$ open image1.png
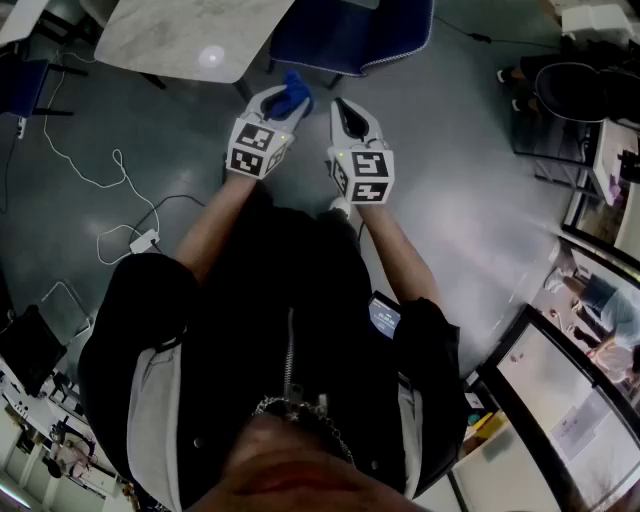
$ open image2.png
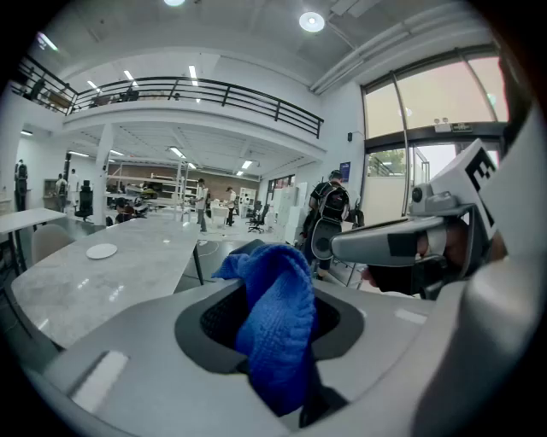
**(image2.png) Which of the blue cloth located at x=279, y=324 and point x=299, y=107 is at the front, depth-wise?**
blue cloth located at x=279, y=324

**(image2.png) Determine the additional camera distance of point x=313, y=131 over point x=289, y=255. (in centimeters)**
298.4

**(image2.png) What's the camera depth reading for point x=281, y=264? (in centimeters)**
9.3

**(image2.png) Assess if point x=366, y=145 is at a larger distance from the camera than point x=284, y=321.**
yes

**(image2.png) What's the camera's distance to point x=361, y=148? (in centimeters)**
219.8

